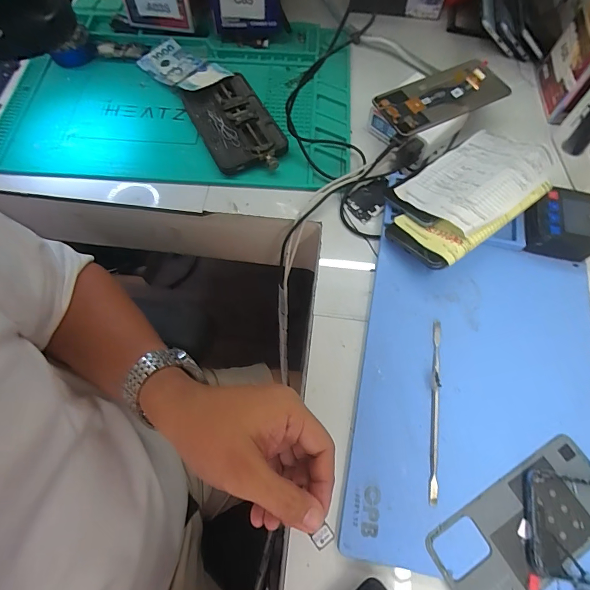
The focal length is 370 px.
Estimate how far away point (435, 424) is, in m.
0.328
